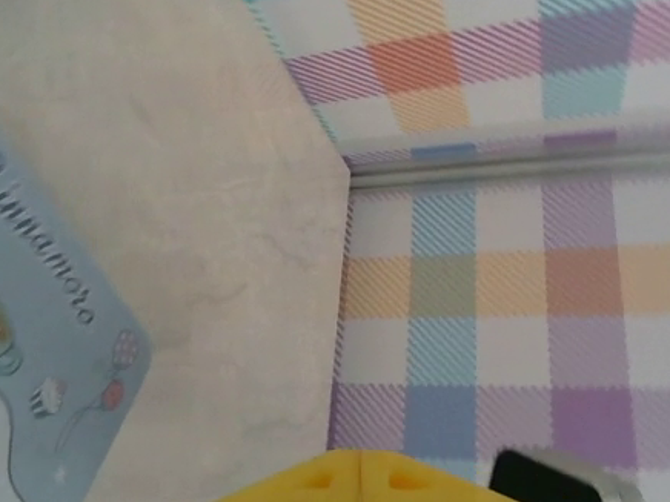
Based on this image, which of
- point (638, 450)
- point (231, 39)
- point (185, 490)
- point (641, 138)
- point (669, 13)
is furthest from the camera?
point (641, 138)

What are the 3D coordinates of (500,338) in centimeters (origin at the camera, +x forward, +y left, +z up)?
(74.8, -20.7, -11.0)

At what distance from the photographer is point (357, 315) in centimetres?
82.1

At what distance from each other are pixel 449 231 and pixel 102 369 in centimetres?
63.4

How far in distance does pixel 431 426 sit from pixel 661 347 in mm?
286

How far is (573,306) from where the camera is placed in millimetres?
734

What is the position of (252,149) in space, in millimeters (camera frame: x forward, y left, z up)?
(552, 74, 92)

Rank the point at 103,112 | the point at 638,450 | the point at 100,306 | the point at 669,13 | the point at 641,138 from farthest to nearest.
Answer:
the point at 641,138 > the point at 638,450 > the point at 669,13 > the point at 103,112 > the point at 100,306

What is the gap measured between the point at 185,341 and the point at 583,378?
48.8cm

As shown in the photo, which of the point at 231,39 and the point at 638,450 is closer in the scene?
the point at 231,39

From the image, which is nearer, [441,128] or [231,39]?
[231,39]

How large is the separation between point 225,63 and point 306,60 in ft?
0.558

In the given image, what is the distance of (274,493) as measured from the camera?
2.96 inches

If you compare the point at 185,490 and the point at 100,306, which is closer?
the point at 100,306

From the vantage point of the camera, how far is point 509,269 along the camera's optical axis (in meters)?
0.777

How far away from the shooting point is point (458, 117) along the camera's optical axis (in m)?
0.743

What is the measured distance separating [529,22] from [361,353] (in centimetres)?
44.8

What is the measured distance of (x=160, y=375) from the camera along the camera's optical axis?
408 millimetres

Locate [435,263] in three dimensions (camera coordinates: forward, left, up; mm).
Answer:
(813, -136, -17)

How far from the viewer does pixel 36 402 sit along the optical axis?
213 millimetres

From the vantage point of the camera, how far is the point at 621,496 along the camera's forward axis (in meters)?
0.171

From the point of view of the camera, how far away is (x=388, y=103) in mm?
725

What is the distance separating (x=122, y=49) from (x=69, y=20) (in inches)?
1.77
